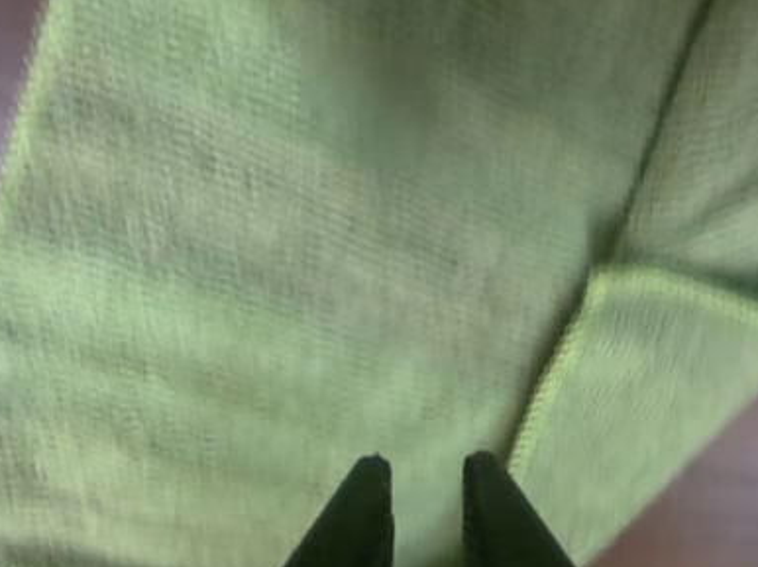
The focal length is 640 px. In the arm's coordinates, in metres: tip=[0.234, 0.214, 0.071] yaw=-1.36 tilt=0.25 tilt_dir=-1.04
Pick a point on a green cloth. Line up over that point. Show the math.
Green cloth: pixel (429, 155)
Spot straight below the gripper: (347, 294)
Offset right in the picture ≈ 0.021 m
Offset up in the picture ≈ 0.036 m
Picture right, in the arm's axes = (cos(yaw), sin(yaw)) = (cos(-1.36), sin(-1.36)) = (0.209, -0.978)
Picture up, in the arm's axes = (-sin(yaw), cos(yaw)) = (0.978, 0.209)
Move = offset right · picture right + offset up · picture up = 0.021 · (0.209, -0.978) + 0.036 · (0.978, 0.209) = (0.040, -0.013) m
New position = tip + move = (0.234, 0.214) + (0.040, -0.013) = (0.274, 0.201) m
Distance to move = √(0.040² + (-0.013)²) = 0.042 m
Already lined up (within 0.02 m)? 0.042 ≥ 0.02, so no
